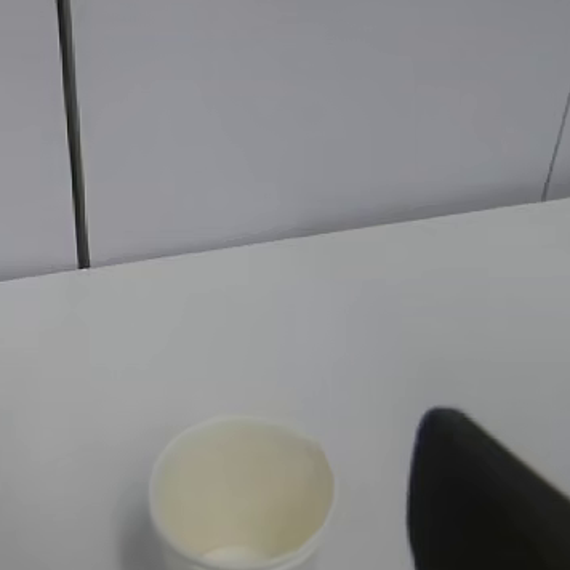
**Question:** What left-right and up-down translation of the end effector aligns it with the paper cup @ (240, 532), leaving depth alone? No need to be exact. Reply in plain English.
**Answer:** Jog 2 centimetres to the right and 19 centimetres down.

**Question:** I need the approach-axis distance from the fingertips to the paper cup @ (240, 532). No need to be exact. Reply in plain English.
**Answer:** 19 centimetres.

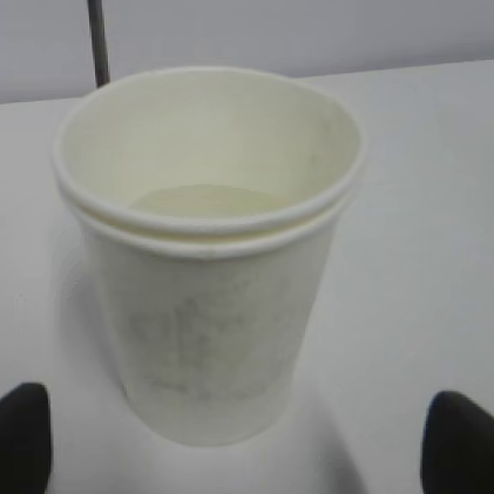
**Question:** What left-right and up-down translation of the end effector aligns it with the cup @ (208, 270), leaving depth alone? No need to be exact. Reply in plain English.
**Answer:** Jog 1 centimetre to the left and 3 centimetres up.

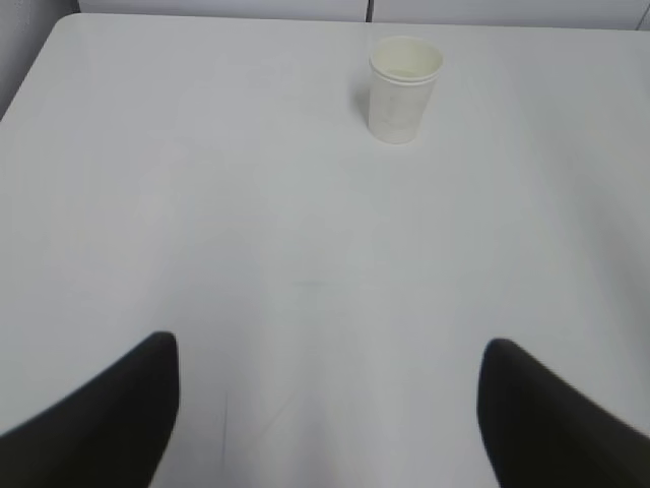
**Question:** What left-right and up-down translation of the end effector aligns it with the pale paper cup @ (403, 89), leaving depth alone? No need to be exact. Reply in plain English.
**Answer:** Jog 7 centimetres to the right and 3 centimetres up.

